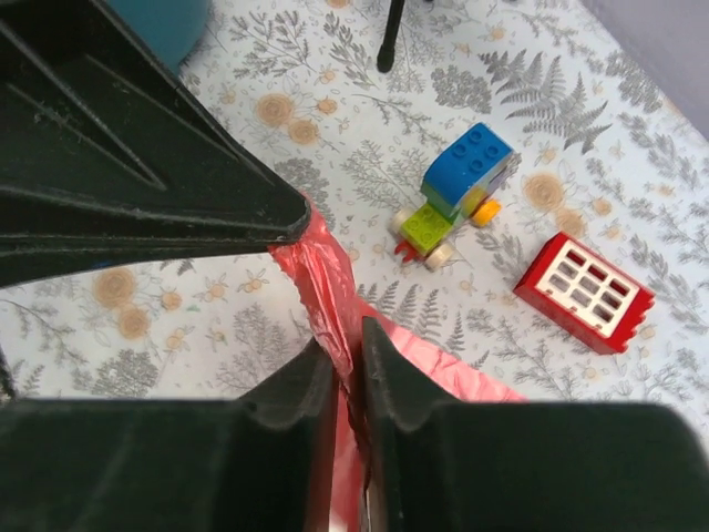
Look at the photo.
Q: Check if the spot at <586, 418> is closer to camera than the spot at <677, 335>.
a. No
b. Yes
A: b
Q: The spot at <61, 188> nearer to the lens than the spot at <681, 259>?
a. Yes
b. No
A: a
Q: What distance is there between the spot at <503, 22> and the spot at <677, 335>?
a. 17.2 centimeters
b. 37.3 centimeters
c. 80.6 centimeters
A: b
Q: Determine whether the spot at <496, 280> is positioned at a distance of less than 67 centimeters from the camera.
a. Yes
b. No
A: a
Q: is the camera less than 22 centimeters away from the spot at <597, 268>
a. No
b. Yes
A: a
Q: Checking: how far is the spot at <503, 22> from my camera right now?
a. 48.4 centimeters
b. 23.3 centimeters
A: a
